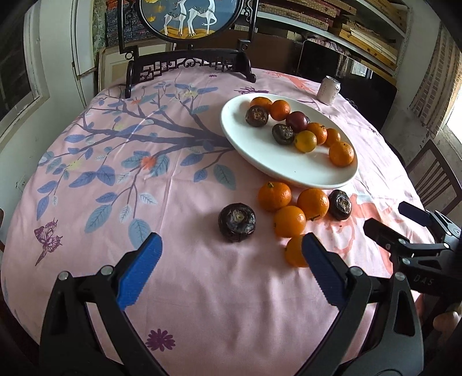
If a fog effect that thickens with distance were added to this image, which of the wrinkled dark purple fruit seen at (255,115) or the dark brown wrinkled fruit seen at (236,219) would stay more clearly visible? Answer: The dark brown wrinkled fruit
Suppose the arm on whichever side of the frame is closer handles the white plate seen at (313,169). Is that the left-side arm? Answer: No
